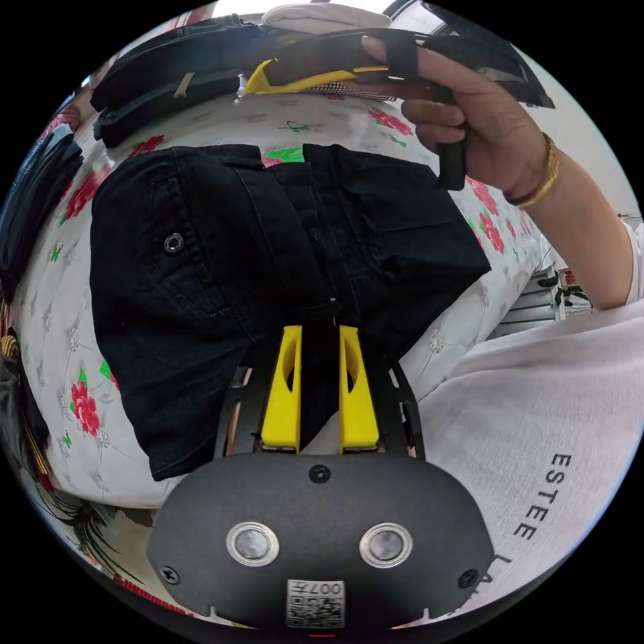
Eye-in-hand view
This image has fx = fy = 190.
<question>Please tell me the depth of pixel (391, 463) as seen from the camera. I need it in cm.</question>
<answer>Close to 4.7 centimeters.</answer>
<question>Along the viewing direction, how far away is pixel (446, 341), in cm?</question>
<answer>24.5 centimeters.</answer>
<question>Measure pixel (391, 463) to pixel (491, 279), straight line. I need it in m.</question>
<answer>Looks like 0.453 meters.</answer>
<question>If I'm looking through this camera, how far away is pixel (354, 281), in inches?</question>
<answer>It's roughly 7.7 inches from the lens.</answer>
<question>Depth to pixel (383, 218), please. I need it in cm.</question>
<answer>It's roughly 20.8 centimeters from the lens.</answer>
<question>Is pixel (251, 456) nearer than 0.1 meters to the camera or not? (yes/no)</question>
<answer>Yes.</answer>
